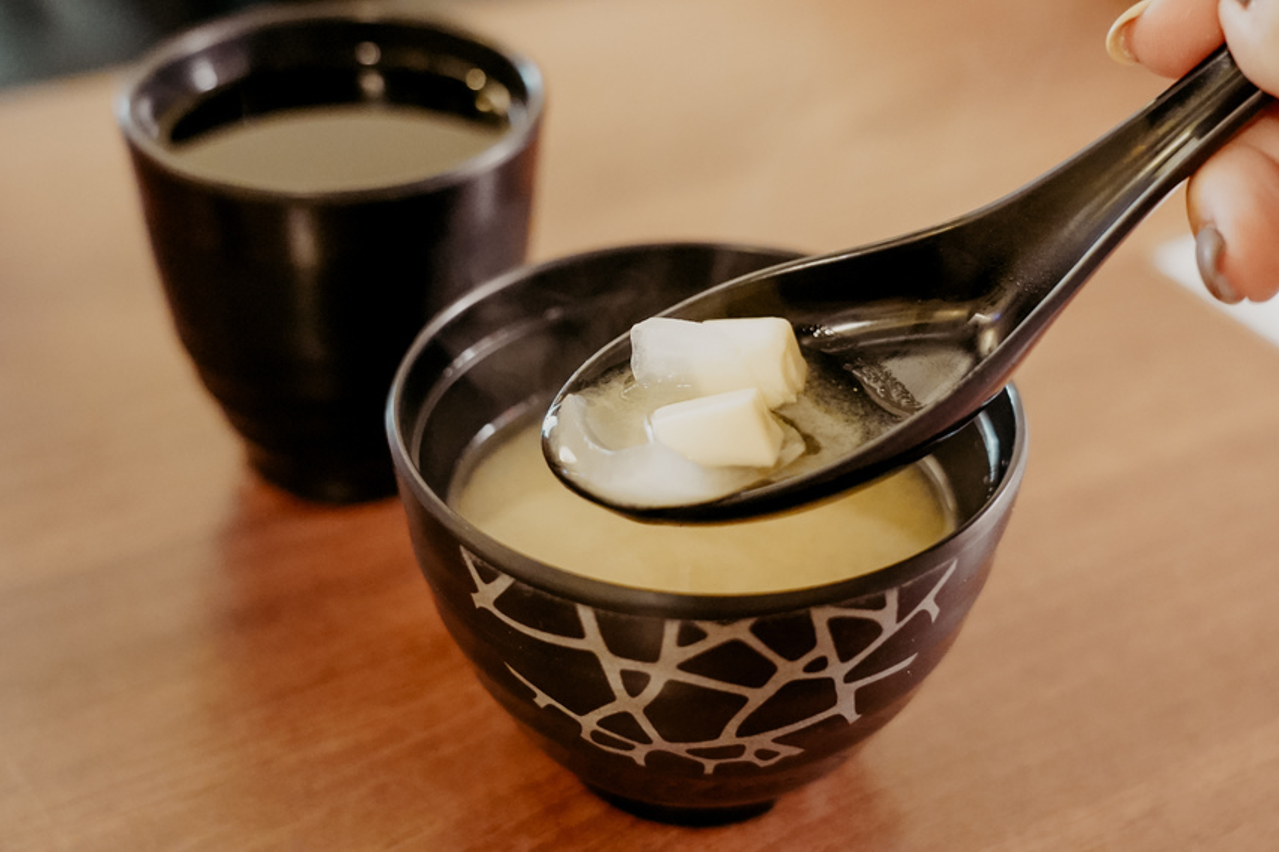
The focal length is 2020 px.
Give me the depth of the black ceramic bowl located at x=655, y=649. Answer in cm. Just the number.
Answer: 30.3
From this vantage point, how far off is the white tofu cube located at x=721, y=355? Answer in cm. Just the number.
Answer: 33.6
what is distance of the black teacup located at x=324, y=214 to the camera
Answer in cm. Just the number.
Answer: 37.7
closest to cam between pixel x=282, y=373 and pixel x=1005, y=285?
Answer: pixel x=1005, y=285
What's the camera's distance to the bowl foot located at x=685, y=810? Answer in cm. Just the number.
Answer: 34.9
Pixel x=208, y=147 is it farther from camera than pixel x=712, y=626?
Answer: Yep.
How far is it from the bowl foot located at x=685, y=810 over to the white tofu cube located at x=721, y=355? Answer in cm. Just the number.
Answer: 8.0
